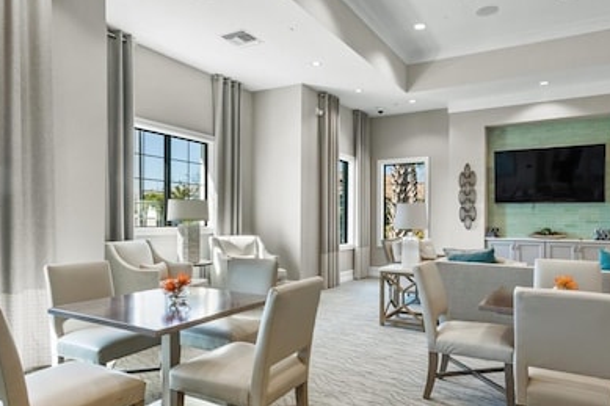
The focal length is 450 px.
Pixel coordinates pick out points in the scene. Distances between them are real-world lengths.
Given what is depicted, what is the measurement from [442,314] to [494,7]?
4.28 metres

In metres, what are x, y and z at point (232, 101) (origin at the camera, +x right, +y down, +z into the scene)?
(-1.10, -1.55, 7.17)

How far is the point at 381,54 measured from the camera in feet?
21.4

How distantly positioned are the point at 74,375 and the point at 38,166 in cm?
221

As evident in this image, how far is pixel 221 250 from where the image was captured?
6.29 meters

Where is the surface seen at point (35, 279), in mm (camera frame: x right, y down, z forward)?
(-2088, 607, 3520)

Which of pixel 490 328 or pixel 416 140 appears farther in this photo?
pixel 416 140

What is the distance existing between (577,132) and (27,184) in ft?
26.0

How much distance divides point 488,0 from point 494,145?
3.25m

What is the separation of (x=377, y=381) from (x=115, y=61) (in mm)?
4364

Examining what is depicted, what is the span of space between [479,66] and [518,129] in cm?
181

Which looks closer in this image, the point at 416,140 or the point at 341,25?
the point at 341,25

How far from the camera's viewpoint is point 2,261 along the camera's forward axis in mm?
3369

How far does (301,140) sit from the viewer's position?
7243 millimetres

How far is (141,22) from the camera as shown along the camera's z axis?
513cm

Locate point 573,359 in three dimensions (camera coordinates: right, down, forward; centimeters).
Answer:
(118, 69, 191)

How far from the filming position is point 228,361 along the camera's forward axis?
2250 millimetres

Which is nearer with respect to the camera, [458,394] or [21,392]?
[21,392]

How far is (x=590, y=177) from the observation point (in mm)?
7325

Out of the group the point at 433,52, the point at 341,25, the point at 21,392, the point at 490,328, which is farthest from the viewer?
the point at 433,52

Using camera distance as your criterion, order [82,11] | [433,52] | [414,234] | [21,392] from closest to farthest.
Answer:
[21,392]
[82,11]
[433,52]
[414,234]

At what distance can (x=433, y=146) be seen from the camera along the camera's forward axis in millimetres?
8948

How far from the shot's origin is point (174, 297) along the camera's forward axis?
260 centimetres
